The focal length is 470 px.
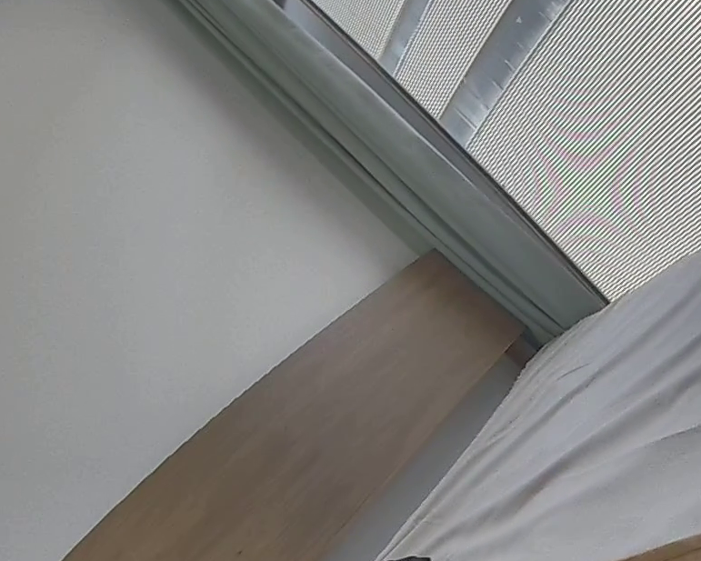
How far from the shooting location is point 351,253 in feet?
4.959

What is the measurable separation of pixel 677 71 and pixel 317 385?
1.112 meters

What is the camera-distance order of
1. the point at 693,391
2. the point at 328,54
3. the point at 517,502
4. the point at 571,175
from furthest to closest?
the point at 328,54, the point at 571,175, the point at 517,502, the point at 693,391

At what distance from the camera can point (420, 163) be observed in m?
1.336

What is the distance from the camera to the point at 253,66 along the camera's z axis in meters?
1.655

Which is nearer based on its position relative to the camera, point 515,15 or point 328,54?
point 515,15

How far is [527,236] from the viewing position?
1237mm

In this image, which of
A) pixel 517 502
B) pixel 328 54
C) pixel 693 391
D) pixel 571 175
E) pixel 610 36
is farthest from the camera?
pixel 328 54

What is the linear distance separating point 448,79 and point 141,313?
1.026m

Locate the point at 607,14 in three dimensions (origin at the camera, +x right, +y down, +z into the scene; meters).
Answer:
(0.514, -0.626, 0.896)

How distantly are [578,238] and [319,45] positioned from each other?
97.8 centimetres

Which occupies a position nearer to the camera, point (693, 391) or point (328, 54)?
point (693, 391)

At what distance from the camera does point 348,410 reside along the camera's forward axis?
1.162m

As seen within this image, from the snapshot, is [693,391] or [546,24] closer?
[693,391]

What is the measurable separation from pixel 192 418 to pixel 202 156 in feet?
2.689

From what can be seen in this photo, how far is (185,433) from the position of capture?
112.6cm

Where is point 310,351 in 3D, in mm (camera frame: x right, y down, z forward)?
(-104, 175, 1236)

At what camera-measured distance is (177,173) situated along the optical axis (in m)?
1.516

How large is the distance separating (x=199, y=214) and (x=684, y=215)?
1321 mm

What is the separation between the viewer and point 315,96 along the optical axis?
1.495 metres

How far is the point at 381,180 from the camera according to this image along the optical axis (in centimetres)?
147.3

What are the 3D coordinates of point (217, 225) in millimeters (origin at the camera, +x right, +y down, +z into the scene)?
(-388, -161, 1453)

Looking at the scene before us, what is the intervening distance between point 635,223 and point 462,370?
0.618 m
